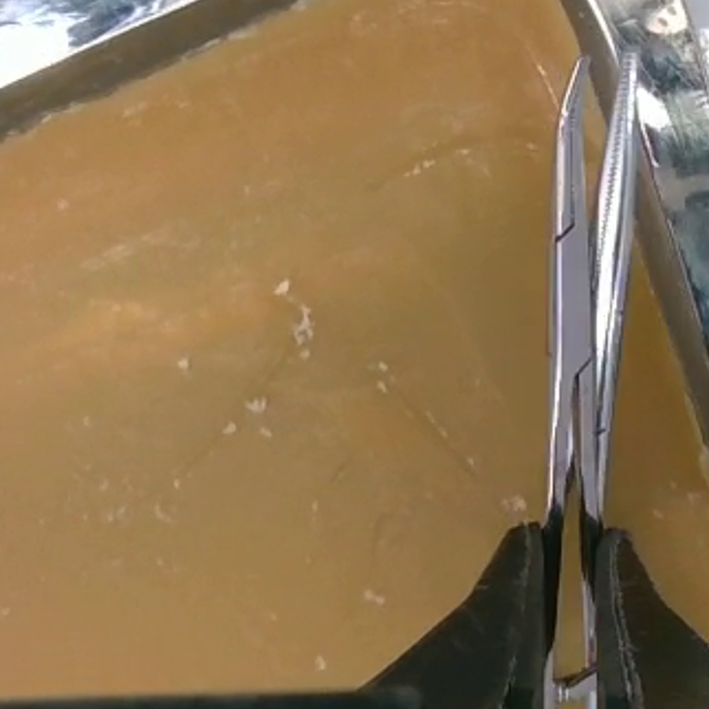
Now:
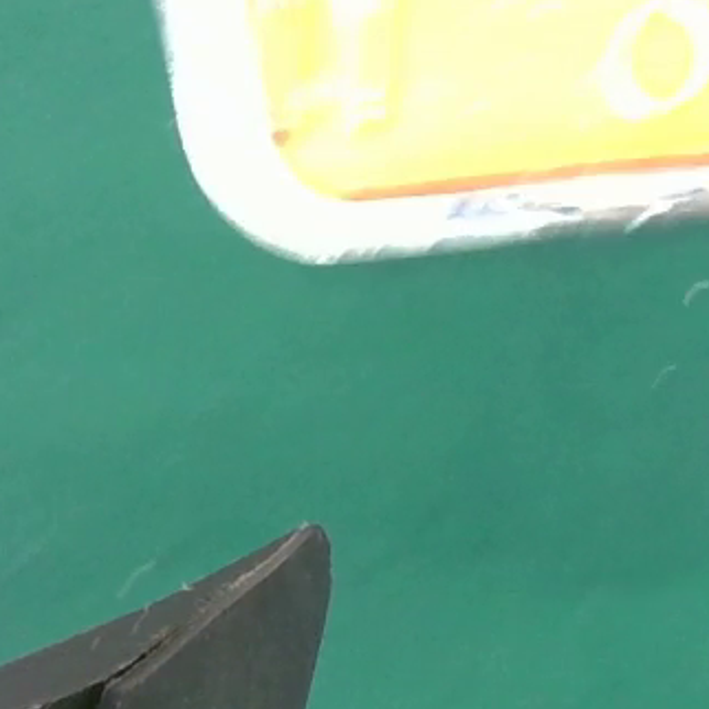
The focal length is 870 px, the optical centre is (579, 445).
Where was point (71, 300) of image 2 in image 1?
out of view
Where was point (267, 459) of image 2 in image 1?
out of view
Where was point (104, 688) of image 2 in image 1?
on the gripper
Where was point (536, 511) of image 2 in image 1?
out of view
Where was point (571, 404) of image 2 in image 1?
out of view
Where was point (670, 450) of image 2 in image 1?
out of view
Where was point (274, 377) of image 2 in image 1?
out of view
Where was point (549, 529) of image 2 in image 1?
out of view
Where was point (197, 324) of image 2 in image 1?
out of view
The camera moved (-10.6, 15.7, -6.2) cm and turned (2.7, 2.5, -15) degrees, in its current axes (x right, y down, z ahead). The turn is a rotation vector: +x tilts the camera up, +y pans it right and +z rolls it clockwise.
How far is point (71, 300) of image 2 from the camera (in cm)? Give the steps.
Match in image 1: out of view, so can't triangulate
Depth by eye ≈ 27.7 cm
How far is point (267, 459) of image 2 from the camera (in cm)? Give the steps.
Match in image 1: out of view, so can't triangulate
Depth by eye ≈ 28.9 cm
